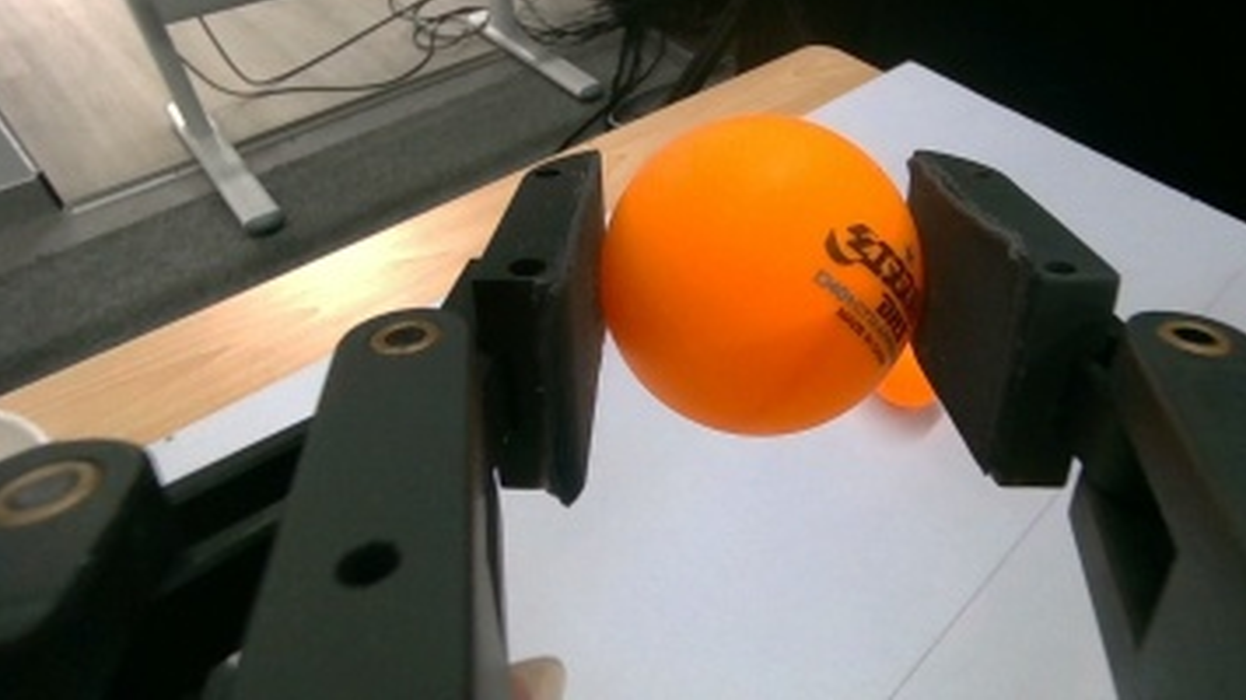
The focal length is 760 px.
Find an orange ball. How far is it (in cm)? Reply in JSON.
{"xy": [761, 271], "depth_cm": 9.5}
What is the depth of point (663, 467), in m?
0.361
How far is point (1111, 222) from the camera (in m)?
0.527
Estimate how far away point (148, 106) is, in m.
1.796
